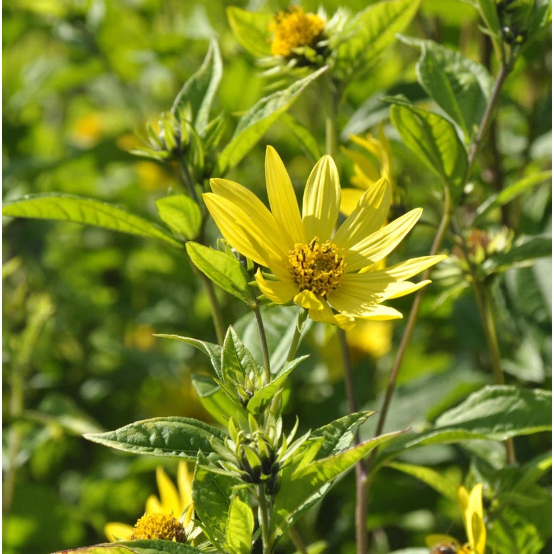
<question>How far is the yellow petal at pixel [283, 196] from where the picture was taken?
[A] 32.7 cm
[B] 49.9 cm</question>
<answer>[A]</answer>
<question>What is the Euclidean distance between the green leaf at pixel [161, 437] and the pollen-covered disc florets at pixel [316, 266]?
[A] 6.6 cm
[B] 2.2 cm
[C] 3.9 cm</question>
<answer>[A]</answer>
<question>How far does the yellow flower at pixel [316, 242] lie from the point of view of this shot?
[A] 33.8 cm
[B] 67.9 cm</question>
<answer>[A]</answer>
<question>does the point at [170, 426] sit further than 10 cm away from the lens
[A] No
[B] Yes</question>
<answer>[B]</answer>
